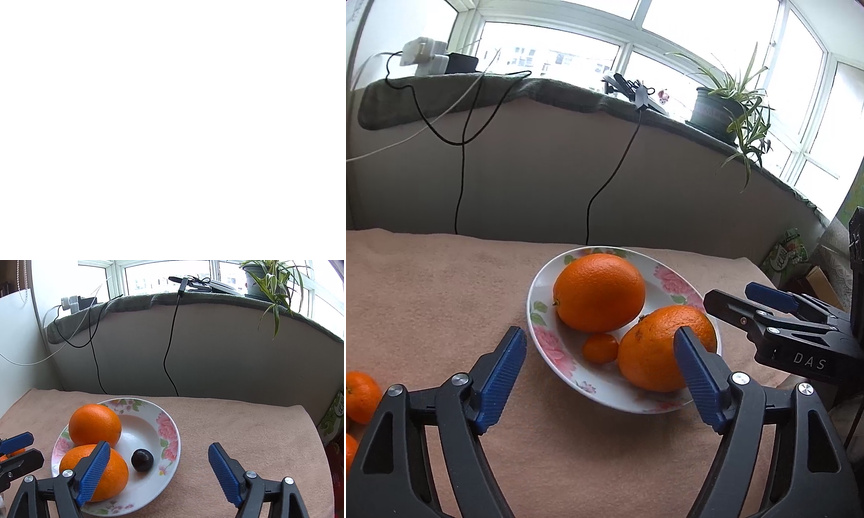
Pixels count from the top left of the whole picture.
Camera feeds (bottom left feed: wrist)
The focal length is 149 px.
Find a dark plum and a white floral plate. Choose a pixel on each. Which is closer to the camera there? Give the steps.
Dark plum: pixel (142, 460), depth ≈ 15.8 cm
White floral plate: pixel (168, 425), depth ≈ 18.9 cm
Compare the depths: 15.8 < 18.9
Closer: dark plum
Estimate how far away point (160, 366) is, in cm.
38.8
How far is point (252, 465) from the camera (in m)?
0.155
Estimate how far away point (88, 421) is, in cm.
16.3
